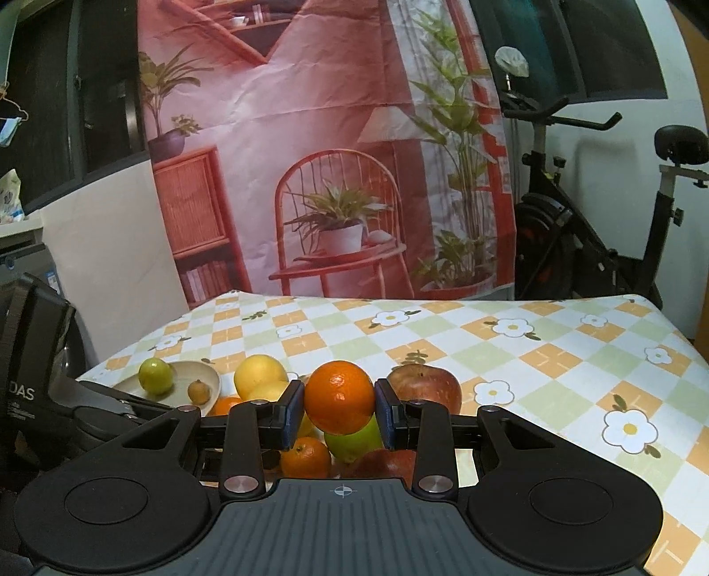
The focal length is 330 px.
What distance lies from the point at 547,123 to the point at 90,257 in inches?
75.34

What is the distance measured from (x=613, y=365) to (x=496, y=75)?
1698 mm

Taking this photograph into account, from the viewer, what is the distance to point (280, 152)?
90.6cm

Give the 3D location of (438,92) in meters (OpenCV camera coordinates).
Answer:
(0.351, -0.767, 0.951)

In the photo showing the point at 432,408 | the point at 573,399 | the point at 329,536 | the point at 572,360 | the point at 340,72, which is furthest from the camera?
the point at 340,72

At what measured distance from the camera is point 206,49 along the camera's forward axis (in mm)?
729

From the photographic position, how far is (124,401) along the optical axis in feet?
0.66

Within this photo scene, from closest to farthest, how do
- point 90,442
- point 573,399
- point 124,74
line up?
point 90,442 → point 573,399 → point 124,74

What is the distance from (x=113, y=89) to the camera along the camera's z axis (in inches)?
39.77

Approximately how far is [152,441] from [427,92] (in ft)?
4.04

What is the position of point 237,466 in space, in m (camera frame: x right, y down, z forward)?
(-0.022, 0.034, 0.064)

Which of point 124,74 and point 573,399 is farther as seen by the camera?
point 124,74

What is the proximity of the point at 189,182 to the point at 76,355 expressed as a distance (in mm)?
855

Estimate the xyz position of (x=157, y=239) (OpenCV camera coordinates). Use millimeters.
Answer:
(-717, -275, 1153)

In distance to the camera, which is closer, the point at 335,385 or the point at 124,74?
the point at 335,385

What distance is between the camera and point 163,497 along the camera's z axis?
0.158 feet

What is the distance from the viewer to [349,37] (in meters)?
0.82

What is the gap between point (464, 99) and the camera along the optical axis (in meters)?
0.98

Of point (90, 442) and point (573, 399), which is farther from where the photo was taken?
point (573, 399)

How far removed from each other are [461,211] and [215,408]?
109.7 cm

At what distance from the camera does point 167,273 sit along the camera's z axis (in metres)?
1.20

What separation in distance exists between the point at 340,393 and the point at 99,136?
167.8 cm

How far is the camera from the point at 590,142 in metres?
0.97
